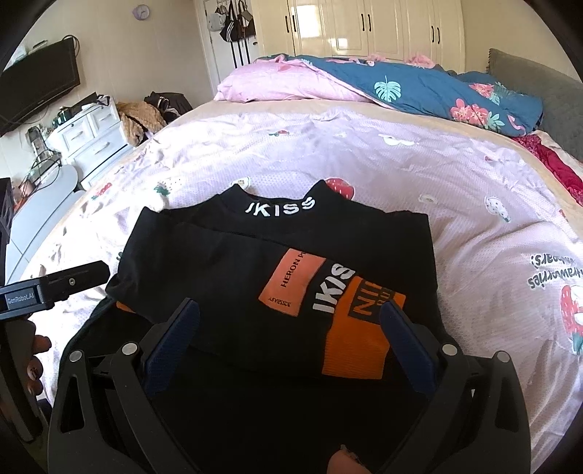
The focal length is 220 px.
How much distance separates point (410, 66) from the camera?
0.622 meters

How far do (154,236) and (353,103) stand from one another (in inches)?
35.15

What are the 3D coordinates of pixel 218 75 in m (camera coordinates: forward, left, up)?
(2.554, 1.060, 2.451)

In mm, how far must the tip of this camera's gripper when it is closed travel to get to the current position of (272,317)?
64

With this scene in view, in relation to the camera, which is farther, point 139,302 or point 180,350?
point 139,302

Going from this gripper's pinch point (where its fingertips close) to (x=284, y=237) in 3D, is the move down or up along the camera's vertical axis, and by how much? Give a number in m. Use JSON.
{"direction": "up", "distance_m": 0.039}

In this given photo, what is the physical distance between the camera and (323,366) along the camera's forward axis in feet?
0.473

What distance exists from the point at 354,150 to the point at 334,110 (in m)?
0.256

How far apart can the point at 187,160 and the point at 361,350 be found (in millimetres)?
502

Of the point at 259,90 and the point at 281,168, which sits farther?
the point at 259,90

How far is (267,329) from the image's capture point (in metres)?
0.175

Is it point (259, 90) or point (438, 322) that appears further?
point (259, 90)

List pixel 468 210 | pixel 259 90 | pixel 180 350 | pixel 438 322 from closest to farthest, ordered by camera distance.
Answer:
pixel 180 350, pixel 438 322, pixel 468 210, pixel 259 90

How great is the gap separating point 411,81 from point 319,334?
3.110 feet

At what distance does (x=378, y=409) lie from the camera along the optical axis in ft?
0.381

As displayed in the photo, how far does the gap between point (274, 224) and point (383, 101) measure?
0.794 metres

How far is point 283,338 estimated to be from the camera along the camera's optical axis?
0.547 feet

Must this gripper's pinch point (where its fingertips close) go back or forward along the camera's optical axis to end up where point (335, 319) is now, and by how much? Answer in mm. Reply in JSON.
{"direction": "forward", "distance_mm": 40}

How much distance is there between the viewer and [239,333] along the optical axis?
0.566ft

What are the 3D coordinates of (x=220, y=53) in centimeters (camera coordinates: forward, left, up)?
(227.7, 99.3, 268.5)

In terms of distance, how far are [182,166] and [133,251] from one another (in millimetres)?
259

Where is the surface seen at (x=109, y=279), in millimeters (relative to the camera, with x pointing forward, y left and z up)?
(239, 257, -57)

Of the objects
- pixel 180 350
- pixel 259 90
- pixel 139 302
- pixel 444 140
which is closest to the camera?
pixel 180 350

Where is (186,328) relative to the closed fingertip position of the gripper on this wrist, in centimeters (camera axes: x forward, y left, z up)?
(-3.7, 5.0, -0.6)

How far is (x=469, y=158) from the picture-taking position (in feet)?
1.186

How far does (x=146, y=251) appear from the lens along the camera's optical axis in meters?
0.246

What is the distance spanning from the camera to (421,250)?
0.203 m
